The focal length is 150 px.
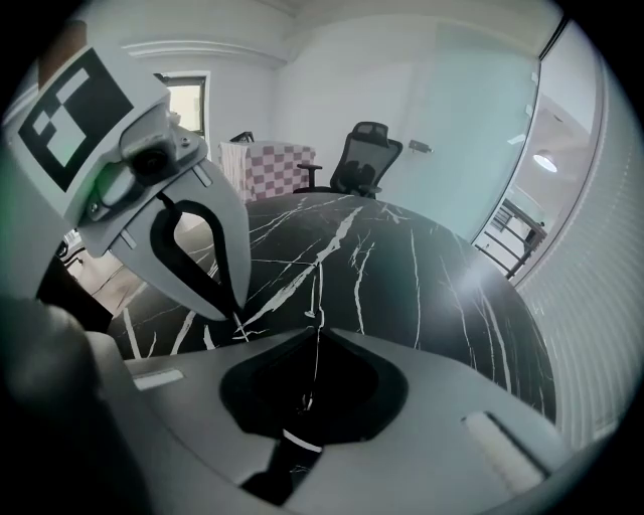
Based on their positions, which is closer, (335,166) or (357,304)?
(357,304)

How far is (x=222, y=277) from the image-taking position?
0.103 meters

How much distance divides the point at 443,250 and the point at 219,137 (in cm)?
308.3

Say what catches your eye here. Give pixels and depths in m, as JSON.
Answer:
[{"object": "office chair", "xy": [368, 156], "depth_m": 1.178}, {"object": "checked cloth", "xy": [267, 162], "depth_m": 1.018}]

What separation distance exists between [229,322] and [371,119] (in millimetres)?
1957

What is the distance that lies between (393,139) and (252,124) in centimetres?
232.3

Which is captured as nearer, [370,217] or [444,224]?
[370,217]

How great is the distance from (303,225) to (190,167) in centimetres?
21.9

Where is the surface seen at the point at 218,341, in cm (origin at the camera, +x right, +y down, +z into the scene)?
(-9.7, 8.5, 11.5)

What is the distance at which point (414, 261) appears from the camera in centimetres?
25.2

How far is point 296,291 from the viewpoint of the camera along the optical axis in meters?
0.174

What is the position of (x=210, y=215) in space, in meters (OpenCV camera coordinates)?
(-0.076, -0.026, 0.090)

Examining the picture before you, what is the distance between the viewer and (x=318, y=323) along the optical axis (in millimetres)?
148

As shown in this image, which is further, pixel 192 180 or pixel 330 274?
pixel 330 274

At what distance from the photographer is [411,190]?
1323 mm

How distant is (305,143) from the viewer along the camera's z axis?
189.9cm

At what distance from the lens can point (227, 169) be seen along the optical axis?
128.4 cm

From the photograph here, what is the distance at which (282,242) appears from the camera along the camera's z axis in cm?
23.7
